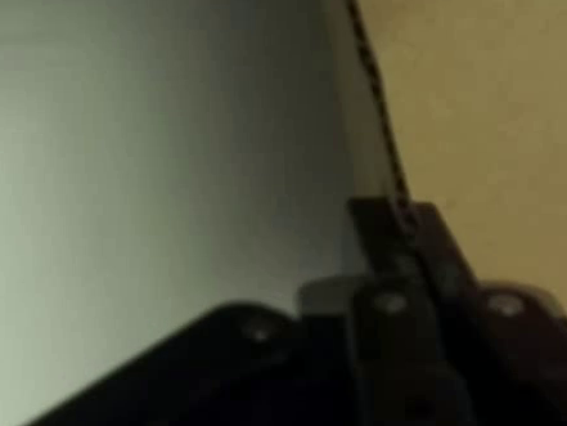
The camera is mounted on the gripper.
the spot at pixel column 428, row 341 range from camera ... 0.12 metres
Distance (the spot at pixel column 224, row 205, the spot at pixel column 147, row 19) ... 0.06 metres
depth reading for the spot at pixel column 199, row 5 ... 0.25 metres
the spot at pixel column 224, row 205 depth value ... 0.27 metres
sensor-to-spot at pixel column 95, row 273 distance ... 0.26 metres
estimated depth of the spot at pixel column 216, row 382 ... 0.11 metres
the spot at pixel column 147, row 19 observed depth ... 0.24 metres
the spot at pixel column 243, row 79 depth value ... 0.26 metres
